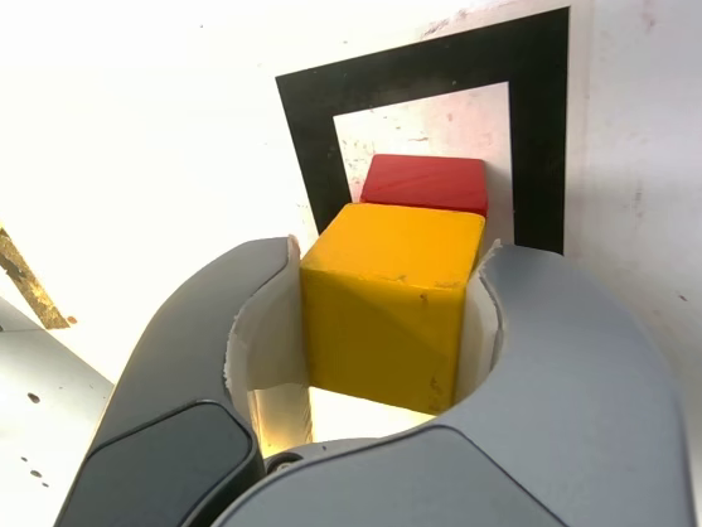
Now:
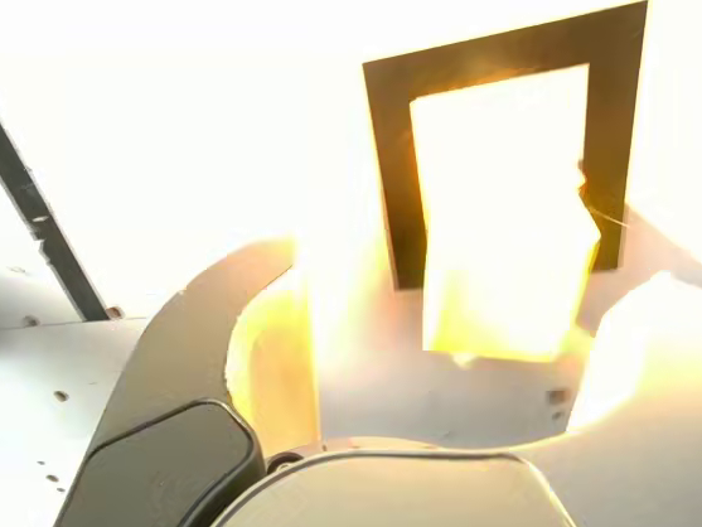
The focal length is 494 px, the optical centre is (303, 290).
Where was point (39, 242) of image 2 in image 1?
out of view
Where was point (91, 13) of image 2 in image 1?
[11, 30]
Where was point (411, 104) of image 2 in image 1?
[335, 117]
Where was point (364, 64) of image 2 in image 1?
[277, 78]
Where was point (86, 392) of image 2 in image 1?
[56, 395]
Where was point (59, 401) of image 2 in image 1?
[33, 402]
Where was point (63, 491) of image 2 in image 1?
[49, 486]
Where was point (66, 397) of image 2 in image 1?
[38, 399]
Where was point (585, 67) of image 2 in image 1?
[504, 85]
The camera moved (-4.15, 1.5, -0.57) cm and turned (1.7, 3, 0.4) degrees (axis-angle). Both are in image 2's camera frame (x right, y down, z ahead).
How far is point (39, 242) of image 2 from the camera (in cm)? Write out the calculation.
Match in image 1: out of view, so can't triangulate
Depth by eye ≈ 27.0 cm
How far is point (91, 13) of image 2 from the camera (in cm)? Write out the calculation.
Match in image 1: (11, 30)
Lens distortion: small
With the camera's turn undone = (11, 30) rotated by (-1.7, -3, -0.4) degrees = (-22, 42)
Disparity in x = -22 - 91 = -113 px
Pixels from centre = -22 - 303 = -325 px
Depth = (focal length · move right - pixels from centre · move ahead) / disparity = (494 · (-4.15) - (-325) · (-0.57)) / (-113) = (-2050.1 - 185.25) / (-113) = -2235.35 / (-113) = 19.8 cm
